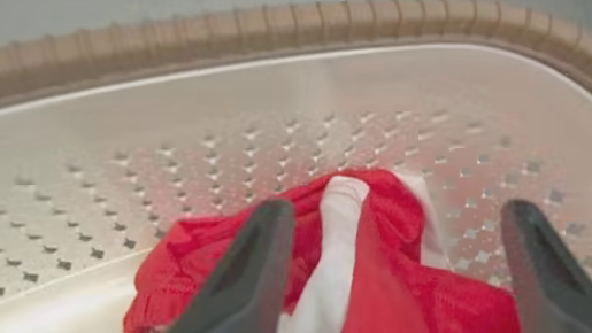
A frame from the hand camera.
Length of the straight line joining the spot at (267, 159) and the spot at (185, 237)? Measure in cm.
5.4 centimetres
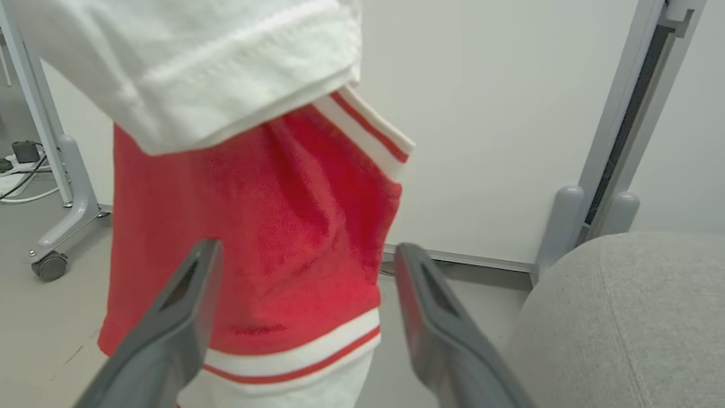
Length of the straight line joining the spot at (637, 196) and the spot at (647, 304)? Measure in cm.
43.7 centimetres
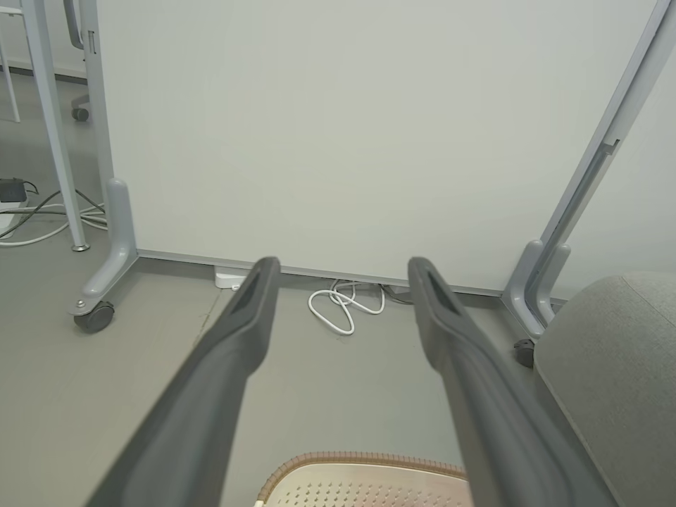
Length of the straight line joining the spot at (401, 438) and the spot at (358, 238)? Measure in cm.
41.6 centimetres
